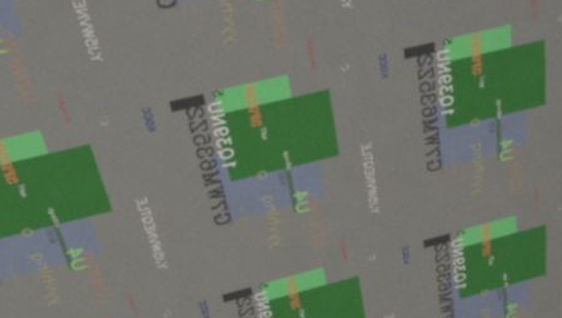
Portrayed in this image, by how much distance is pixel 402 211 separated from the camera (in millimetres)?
249

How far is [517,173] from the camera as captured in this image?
25.1 centimetres

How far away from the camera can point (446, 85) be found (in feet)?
0.762

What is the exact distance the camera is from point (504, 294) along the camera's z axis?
27.3 centimetres

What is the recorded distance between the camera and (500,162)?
9.76 inches

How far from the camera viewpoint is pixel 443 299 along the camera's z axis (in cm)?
26.9

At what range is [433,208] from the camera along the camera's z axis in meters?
0.251
